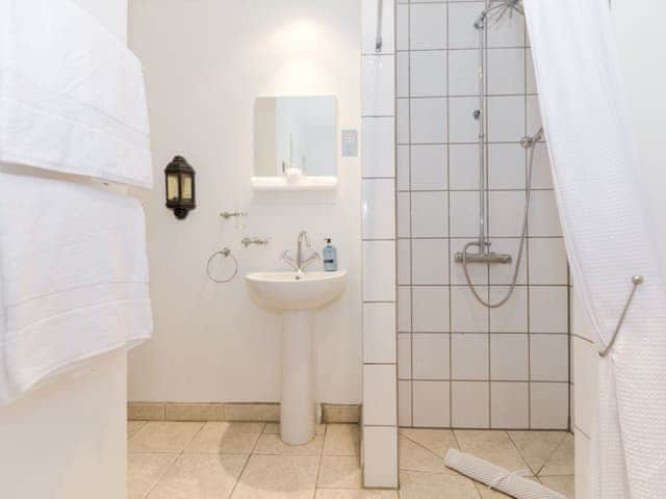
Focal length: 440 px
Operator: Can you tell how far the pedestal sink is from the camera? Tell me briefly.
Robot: From the lens, the pedestal sink is about 2.06 meters away.
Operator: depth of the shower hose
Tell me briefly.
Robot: From where the picture was taken, the shower hose is about 2.17 meters away.
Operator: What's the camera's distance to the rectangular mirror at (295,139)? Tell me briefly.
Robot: The depth of the rectangular mirror at (295,139) is 2.30 meters.
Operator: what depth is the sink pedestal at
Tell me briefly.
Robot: The sink pedestal has a depth from the camera of 2.06 meters.
